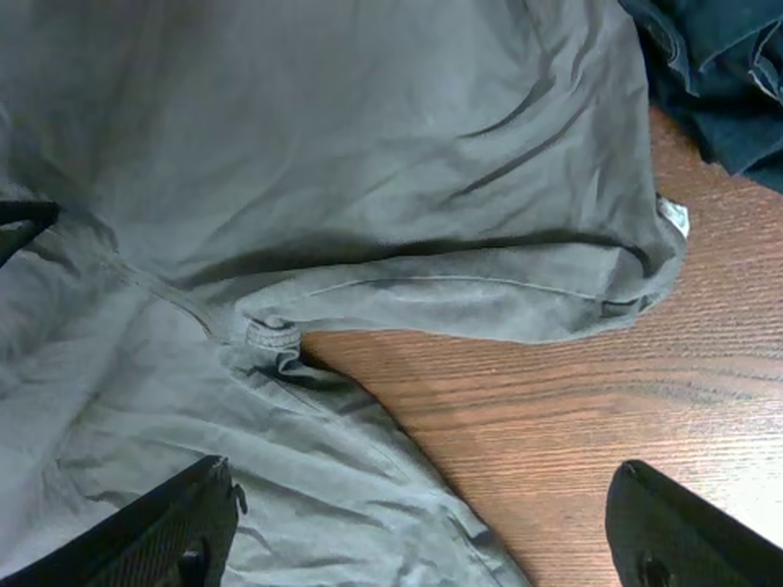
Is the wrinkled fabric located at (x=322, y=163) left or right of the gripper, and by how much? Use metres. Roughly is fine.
Left 0.06 metres.
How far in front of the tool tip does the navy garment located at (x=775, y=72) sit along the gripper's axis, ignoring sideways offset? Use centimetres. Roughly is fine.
15 centimetres.
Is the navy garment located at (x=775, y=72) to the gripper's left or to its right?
Right.
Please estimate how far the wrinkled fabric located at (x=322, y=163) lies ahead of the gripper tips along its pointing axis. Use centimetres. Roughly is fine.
23 centimetres.
